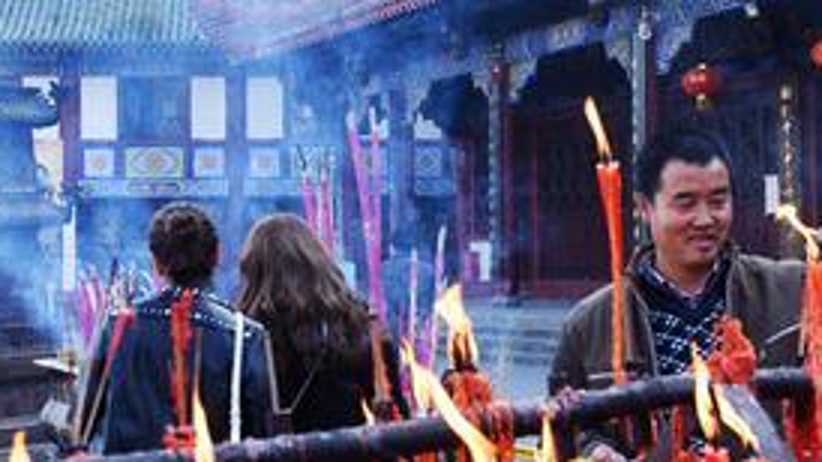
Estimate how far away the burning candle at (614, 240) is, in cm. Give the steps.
Edges: (596, 102), (625, 378)
Actual span ≈ 32.4 cm
Span in pixels = √((625 - 596)² + (378 - 102)²) = 278 px
Focal length ≈ 1530 px
Distance from the camera = focal length · actual span / span in pixels = 1530 · 32.4 / 278 = 178.3 cm
